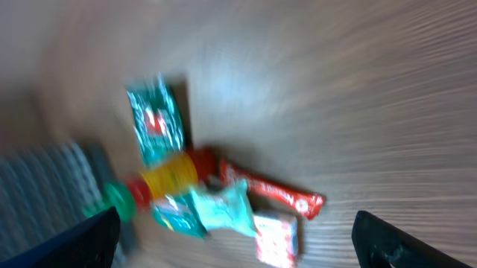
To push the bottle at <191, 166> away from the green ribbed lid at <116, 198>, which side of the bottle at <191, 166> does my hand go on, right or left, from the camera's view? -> left
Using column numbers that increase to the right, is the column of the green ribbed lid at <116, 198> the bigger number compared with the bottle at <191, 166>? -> no
